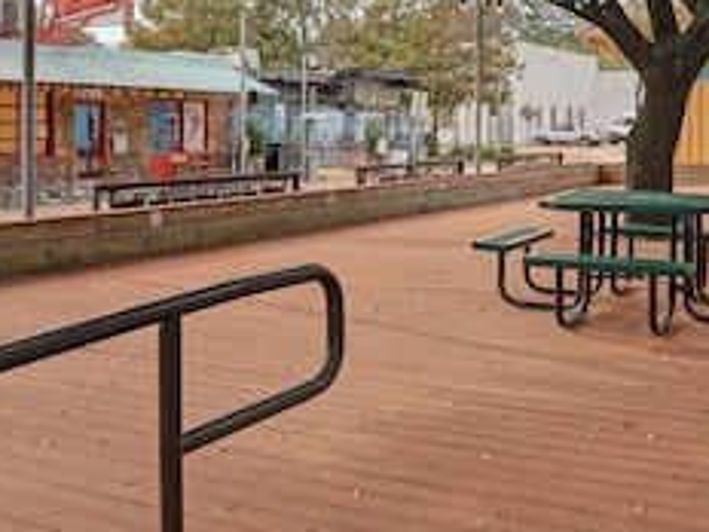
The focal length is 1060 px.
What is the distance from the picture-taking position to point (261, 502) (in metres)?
3.83

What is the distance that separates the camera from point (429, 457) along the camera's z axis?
14.1 feet

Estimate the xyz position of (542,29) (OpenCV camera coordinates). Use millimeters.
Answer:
(13271, -16668, 72409)

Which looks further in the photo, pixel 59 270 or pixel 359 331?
pixel 59 270

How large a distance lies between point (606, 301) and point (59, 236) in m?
4.74

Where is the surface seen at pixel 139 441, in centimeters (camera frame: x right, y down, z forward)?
(-88, 71, 459)

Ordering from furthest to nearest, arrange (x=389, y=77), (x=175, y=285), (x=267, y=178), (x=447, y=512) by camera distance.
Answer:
1. (x=389, y=77)
2. (x=267, y=178)
3. (x=175, y=285)
4. (x=447, y=512)

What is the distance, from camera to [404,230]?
12667 millimetres

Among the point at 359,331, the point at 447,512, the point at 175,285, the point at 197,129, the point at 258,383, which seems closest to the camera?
the point at 447,512

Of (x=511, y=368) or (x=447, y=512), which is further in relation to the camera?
(x=511, y=368)

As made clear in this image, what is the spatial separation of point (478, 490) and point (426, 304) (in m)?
3.85

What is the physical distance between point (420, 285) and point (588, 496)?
4784 millimetres

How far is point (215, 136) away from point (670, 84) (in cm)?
1820

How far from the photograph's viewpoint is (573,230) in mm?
12293

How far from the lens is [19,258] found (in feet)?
29.9

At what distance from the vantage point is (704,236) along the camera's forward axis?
7480 millimetres

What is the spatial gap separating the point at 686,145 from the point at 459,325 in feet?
54.3

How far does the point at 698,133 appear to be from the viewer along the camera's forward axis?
21.8 meters

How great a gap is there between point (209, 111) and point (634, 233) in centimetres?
2075

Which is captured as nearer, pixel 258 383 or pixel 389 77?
pixel 258 383

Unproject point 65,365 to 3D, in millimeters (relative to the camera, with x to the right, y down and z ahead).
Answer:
(-1532, 508, 5918)

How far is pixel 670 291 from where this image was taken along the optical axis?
22.5 feet

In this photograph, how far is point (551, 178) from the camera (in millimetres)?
19026
